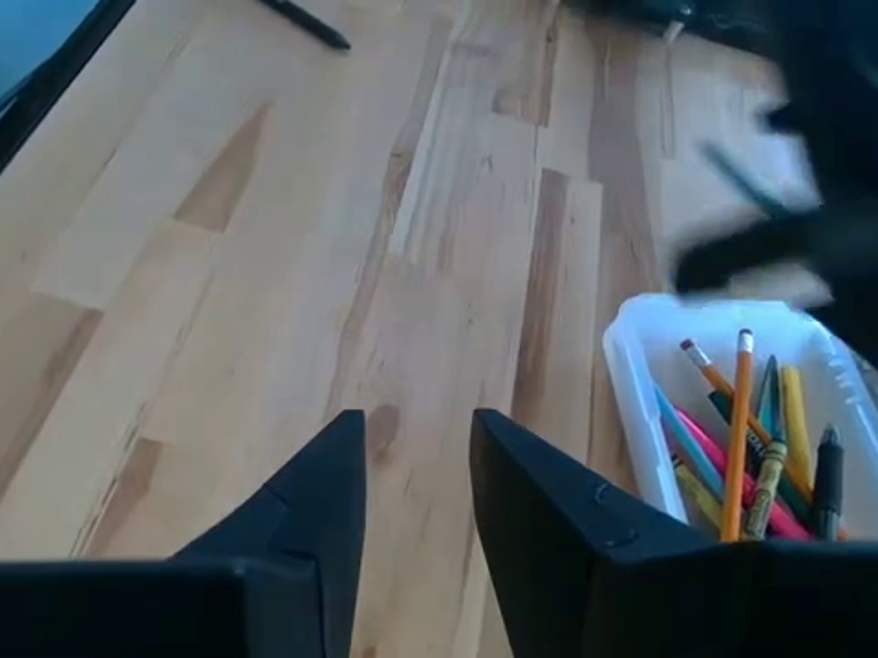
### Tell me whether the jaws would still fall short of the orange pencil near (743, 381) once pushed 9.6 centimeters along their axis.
Yep.

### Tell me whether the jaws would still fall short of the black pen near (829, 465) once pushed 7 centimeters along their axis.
Yep.

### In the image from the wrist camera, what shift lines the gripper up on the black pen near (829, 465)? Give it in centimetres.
23.2 centimeters to the right, 11.7 centimeters down.

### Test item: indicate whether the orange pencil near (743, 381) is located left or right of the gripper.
Right.

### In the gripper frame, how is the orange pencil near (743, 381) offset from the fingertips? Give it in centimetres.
19.4 centimeters to the right, 8.1 centimeters down, 19.1 centimeters forward.

